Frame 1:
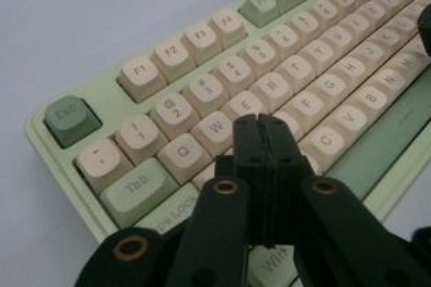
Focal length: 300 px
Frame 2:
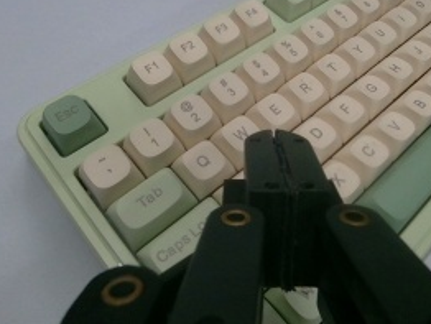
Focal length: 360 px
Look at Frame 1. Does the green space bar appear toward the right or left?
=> Right.
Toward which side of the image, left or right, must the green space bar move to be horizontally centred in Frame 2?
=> Left.
